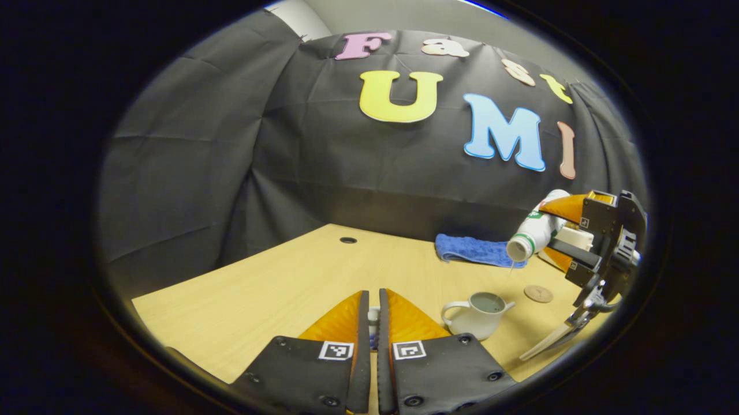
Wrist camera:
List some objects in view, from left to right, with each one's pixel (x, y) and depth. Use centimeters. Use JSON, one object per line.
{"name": "yellow letter U", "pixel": [374, 102], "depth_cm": 62.0}
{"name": "blue towel", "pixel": [470, 249], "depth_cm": 51.7}
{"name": "white ceramic pitcher", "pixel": [482, 314], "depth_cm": 16.3}

